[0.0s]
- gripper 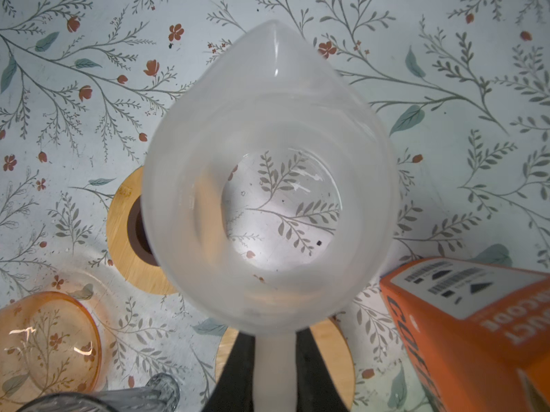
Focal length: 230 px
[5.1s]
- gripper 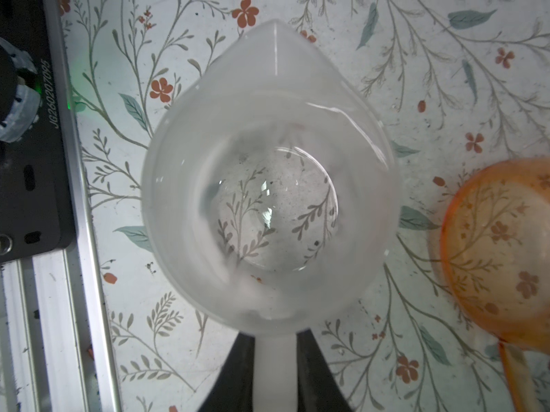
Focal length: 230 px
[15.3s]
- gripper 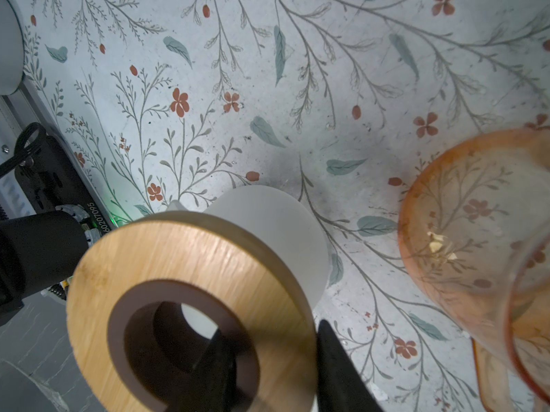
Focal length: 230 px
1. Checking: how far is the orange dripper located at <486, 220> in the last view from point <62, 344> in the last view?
Approx. 0.452 m.
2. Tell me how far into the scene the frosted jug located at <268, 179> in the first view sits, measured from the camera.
Approx. 0.203 m.
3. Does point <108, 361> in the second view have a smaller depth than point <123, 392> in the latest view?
No.
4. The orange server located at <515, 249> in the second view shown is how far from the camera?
Approx. 0.152 m.
